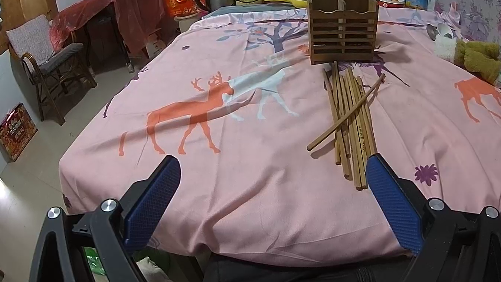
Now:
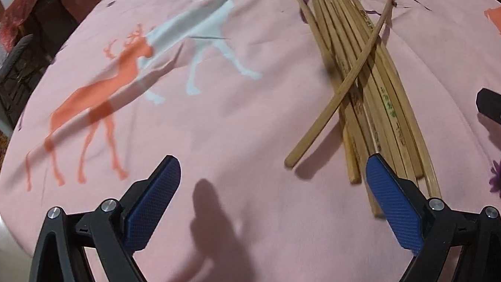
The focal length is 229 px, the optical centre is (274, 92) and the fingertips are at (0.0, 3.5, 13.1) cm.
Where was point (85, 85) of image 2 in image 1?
[180, 101]
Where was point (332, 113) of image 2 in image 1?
[330, 132]
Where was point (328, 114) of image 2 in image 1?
[328, 132]
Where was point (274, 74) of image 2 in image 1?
[305, 115]
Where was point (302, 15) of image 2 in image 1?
[325, 85]
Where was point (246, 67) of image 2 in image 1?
[291, 110]
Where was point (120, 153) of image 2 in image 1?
[215, 142]
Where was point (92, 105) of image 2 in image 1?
[192, 113]
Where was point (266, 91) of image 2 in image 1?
[300, 122]
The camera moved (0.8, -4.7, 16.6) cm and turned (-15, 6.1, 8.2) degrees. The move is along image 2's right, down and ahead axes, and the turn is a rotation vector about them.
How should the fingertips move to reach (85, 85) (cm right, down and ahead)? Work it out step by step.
Match in image 1: (180, 101)
Lens distortion: too large to triangulate
Depth by eye ≈ 20.0 cm
Right of the camera ≈ -22.2 cm
Down from the camera ≈ -0.9 cm
Offset = (right, down, depth) − fingertips = (-22.2, -0.9, 20.0) − (0.0, 3.5, 13.1) = (-22.2, -4.4, 6.9) cm
Between the fingers? no
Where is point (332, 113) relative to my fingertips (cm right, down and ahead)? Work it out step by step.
Match in image 1: (330, 132)
Lens distortion: small
Corrected for the turn = (330, 132) rotated by (15, -6.1, -8.2) degrees = (305, 65)
Parallax in y = 65 − 113 = -48 px
Pixels from centre = 65 − 92 = -27 px
Depth = (focal length × move down − pixels from centre × move ahead) ÷ parallax = (229 × (-4.7) − (-27) × 16.6) ÷ (-48) = (-1076.3 − (-448.2)) ÷ (-48) = -628.1 ÷ (-48) = 13.1 cm
Right of the camera = (x − centre x) × depth ÷ focal length = (332 − 274) × 13.1 ÷ 229 = 3.3 cm
Down from the camera = (y − centre y) × depth ÷ focal length = (113 − 92) × 13.1 ÷ 229 = 1.2 cm
Offset = (right, down, depth) − fingertips = (3.3, 1.2, 13.1) − (0.0, 3.5, 13.1) = (3.3, -2.3, 0.0) cm
Between the fingers? no
